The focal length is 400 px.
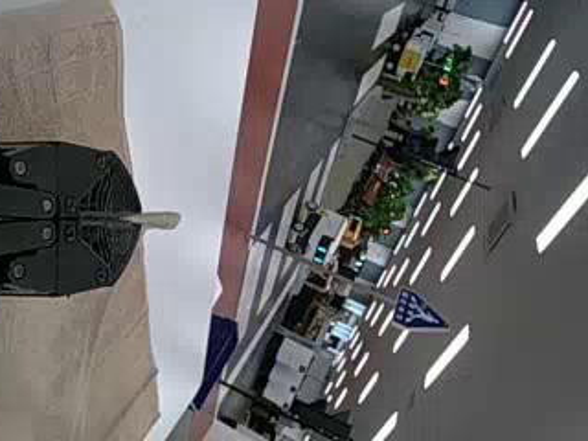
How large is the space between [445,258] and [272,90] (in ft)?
19.407

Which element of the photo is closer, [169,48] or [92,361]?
[169,48]

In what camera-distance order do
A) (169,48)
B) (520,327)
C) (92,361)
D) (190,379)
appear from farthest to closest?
(520,327)
(190,379)
(92,361)
(169,48)

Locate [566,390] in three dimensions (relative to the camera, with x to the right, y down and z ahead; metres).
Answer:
(1.945, 1.216, 2.923)

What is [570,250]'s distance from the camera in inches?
143.03

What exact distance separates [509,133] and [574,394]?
566.4 centimetres

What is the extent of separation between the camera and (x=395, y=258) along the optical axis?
1178.7 centimetres

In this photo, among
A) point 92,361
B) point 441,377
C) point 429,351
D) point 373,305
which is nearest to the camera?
point 92,361

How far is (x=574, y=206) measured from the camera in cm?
380.8

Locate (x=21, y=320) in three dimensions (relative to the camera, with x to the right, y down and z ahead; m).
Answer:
(-0.238, 0.088, 0.333)

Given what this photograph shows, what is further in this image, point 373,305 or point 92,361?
point 373,305

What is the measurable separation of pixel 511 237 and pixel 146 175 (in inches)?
217.90

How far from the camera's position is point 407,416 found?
616.8cm

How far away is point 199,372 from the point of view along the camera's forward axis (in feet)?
3.223

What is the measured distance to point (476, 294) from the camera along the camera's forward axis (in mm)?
5481

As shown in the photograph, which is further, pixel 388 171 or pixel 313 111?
pixel 388 171

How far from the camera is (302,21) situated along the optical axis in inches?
118.60

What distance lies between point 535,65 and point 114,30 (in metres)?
9.243

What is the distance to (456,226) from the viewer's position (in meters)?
8.080

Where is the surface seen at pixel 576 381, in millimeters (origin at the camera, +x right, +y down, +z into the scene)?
(1977, 1131, 2878)

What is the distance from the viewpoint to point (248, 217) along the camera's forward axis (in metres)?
3.825

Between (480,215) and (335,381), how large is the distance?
6.120 m

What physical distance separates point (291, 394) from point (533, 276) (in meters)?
6.605
